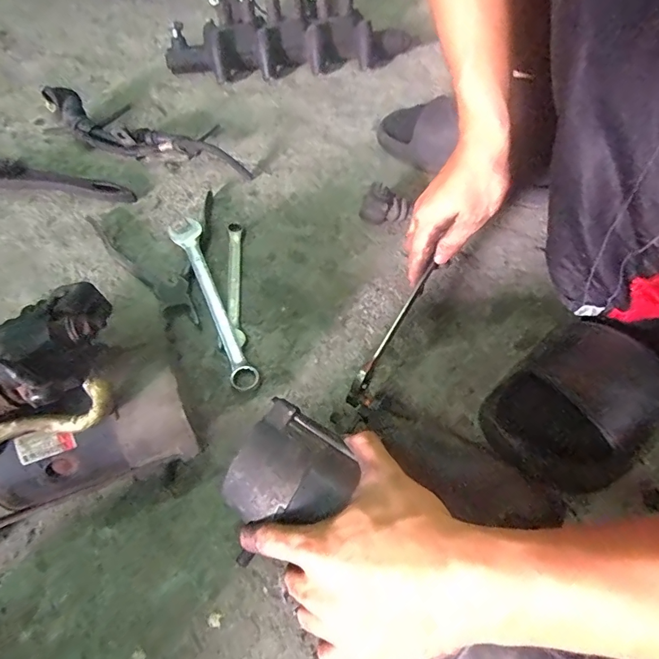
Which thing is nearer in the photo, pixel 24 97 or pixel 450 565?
pixel 450 565

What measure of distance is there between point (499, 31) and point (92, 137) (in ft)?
1.704

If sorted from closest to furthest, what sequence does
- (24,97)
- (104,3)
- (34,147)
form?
(34,147)
(24,97)
(104,3)

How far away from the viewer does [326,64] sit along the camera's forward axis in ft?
2.215

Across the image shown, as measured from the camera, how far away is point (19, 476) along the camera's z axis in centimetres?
29.2

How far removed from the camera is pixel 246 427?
394mm

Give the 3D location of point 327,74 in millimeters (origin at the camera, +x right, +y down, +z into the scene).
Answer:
(-4, -415, 679)

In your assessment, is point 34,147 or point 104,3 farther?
point 104,3

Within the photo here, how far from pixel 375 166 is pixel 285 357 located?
0.313 meters

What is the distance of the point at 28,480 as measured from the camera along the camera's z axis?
0.297 meters

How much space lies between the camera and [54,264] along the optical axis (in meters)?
0.478

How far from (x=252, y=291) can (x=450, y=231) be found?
22.2 centimetres

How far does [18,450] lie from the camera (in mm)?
288

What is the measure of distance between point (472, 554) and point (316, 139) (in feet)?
1.843

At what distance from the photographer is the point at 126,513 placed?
1.155ft

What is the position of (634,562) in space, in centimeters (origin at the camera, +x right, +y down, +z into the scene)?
(13.4, 10.3, 18.4)

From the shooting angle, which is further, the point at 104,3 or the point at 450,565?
the point at 104,3

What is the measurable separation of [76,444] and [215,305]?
7.73 inches

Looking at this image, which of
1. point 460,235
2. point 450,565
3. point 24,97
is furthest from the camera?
point 24,97

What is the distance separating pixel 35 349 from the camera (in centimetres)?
27.2

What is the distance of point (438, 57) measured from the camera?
2.320 ft

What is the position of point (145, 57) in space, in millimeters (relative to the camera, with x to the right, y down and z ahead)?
(-312, -462, 709)

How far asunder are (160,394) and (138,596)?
16.0 cm
